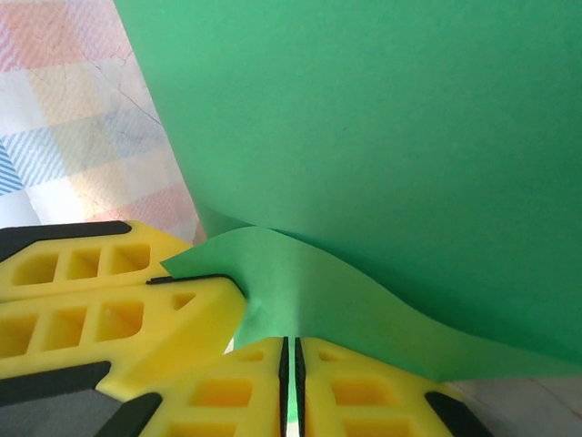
Relative to the end effector, the green sheet near 396,134 falls on the right.
Measured in the wrist cam image, the green sheet near 396,134's vertical distance from the end effector's aim line is 6 cm up.
Looking through the camera, the green sheet near 396,134 is about 5 cm away.
